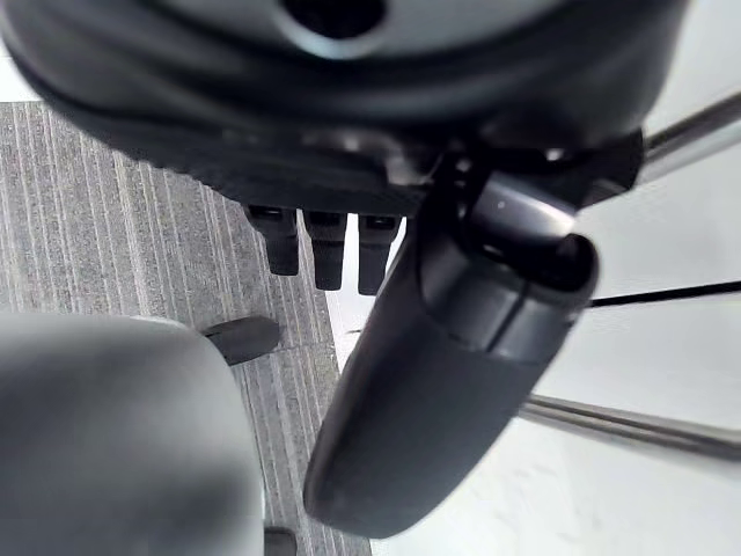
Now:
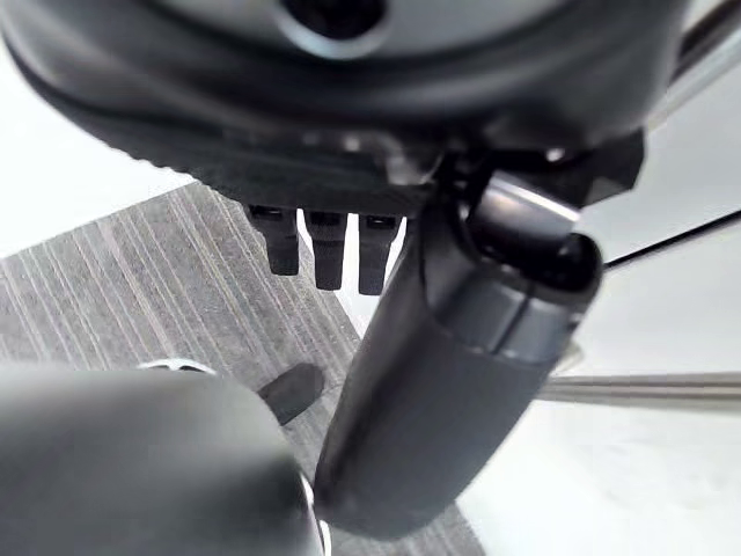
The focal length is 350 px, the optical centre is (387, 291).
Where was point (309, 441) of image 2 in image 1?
[244, 392]
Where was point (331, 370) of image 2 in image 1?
[290, 331]
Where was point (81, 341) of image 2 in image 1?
[47, 213]
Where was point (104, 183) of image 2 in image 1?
hidden
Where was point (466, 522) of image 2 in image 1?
hidden
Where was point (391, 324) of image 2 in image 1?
on the gripper
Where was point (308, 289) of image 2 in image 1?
hidden
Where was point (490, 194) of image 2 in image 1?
moved
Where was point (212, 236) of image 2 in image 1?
hidden
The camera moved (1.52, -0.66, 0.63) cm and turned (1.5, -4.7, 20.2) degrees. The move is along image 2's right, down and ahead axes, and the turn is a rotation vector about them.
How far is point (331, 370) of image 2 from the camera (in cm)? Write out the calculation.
In image 1: (290, 331)
Lens distortion: small
Corrected for the turn = (290, 331) rotated by (-1.5, 4.7, -20.2) degrees = (340, 365)
Disparity in x = 340 − 331 = 9 px, too small to triangulate
Depth by eye ≈ 65.6 cm
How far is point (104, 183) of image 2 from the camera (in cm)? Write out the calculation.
In image 1: hidden, so can't triangulate
Depth by eye ≈ 56.4 cm
